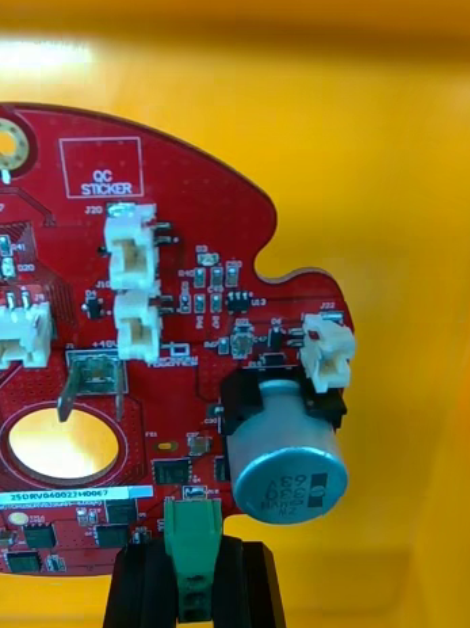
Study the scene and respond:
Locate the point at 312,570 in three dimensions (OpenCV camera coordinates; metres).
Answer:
(0.038, 0.125, 0.263)

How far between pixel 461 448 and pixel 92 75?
206 millimetres

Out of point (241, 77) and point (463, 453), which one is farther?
point (463, 453)

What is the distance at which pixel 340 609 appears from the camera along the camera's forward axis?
0.894 ft

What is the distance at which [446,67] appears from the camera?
0.187 m

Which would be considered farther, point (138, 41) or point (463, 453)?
point (463, 453)

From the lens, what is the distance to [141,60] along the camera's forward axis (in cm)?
17.5

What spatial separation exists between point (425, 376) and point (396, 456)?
41mm

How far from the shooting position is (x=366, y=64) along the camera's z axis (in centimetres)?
18.4

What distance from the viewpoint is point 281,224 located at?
0.660 ft

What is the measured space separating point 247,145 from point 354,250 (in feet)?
0.188

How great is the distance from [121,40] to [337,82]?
75 mm

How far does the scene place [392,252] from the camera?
8.27 inches

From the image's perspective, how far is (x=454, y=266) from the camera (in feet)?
0.705

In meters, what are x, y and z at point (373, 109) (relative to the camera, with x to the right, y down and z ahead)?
(0.049, -0.072, 0.191)

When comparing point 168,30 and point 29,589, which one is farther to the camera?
point 29,589

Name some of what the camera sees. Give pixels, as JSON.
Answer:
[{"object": "board", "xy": [92, 335]}, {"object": "green connector", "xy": [190, 537]}]

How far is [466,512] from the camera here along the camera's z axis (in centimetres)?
22.6
